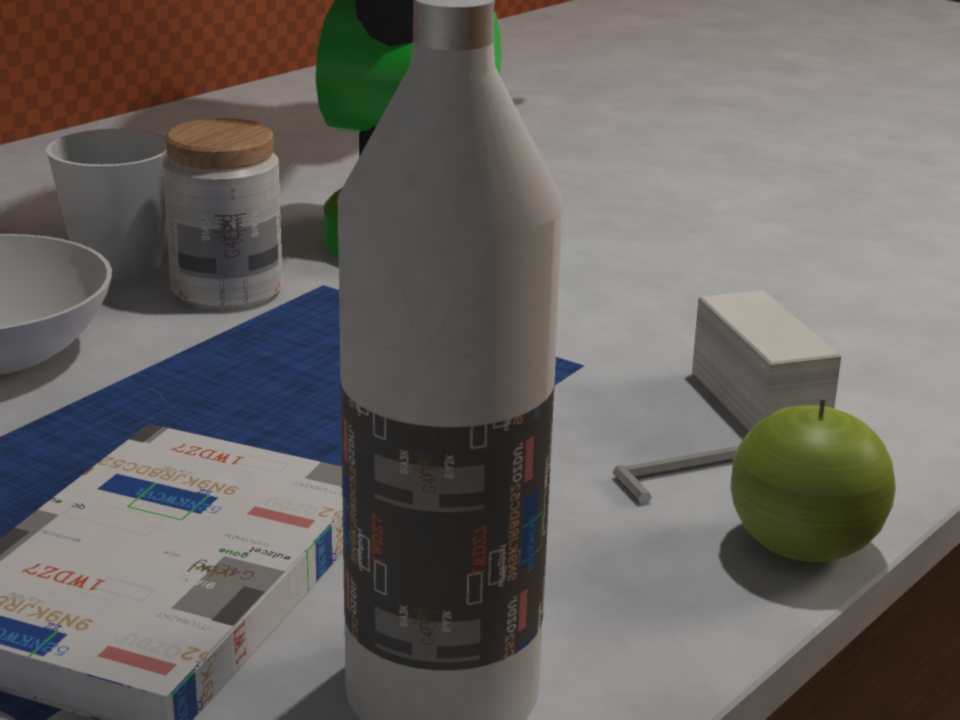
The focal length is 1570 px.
Looking at this photo, what's the depth of the bottle at column 447, row 387?
A: 128 cm B: 60 cm
B
Distance from camera: which is greater, the block at column 760, row 357 or the jar at column 223, row 213?
A: the block B: the jar
B
Checking: how far is the hex key at column 667, row 467 from my camera right now?
A: 47 cm B: 89 cm
B
What depth would a depth sensor at the camera report for the spot at pixel column 410, row 500?
A: 207 cm B: 62 cm C: 114 cm
B
Need depth of the spot at pixel column 891, row 375 from the camera.
A: 155 cm B: 67 cm C: 102 cm
C
Where along the depth axis is the spot at pixel column 40, row 221, counting from the camera?
A: 124 cm B: 45 cm C: 88 cm D: 63 cm
A
Who's closer to the camera, the spot at pixel column 83, row 237 or the spot at pixel column 528, row 123?
A: the spot at pixel column 83, row 237 B: the spot at pixel column 528, row 123
A
Check whether the distance from the camera to the spot at pixel column 896, row 677 is below 100 cm.
A: No B: Yes
A
